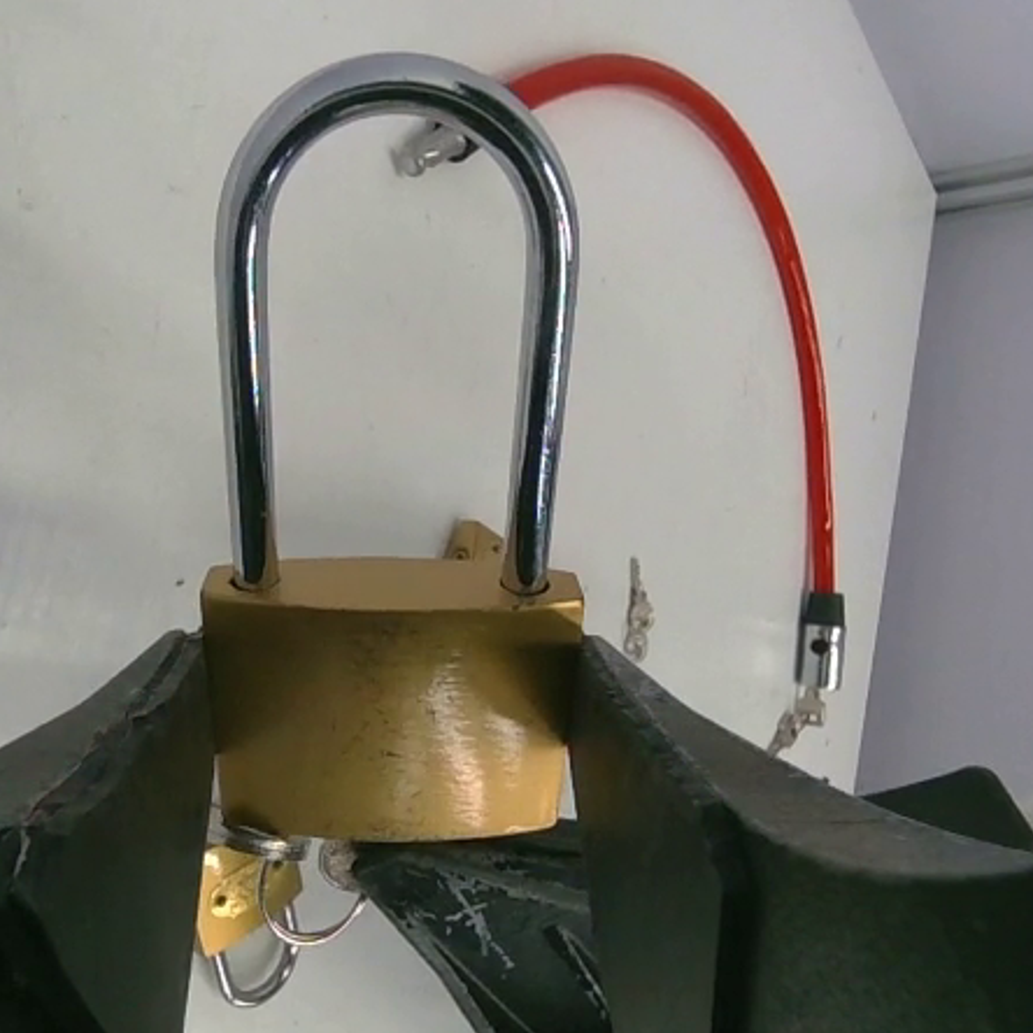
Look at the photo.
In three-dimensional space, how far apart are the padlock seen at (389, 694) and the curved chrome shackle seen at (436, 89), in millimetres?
Around 81 mm
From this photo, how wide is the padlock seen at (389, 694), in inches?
Around 1.8 in
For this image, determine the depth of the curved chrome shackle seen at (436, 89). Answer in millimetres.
Around 104 mm
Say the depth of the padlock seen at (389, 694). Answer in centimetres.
Around 13.6 cm
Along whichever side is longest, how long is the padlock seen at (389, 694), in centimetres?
Around 11.1 cm
